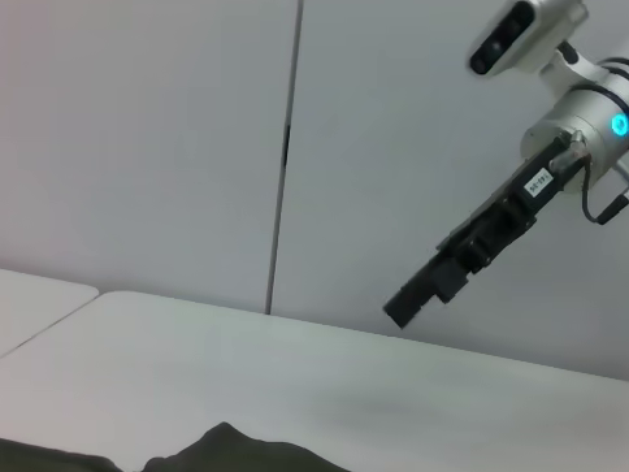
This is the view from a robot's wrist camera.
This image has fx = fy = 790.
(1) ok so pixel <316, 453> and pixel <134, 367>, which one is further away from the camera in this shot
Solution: pixel <134, 367>
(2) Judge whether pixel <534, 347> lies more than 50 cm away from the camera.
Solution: Yep.
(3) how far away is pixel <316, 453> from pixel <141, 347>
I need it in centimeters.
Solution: 22.9
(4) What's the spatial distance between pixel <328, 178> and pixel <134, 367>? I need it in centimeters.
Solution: 28.1
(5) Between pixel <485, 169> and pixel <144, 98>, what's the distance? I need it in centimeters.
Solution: 36.2
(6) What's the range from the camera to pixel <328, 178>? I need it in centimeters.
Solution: 82.7
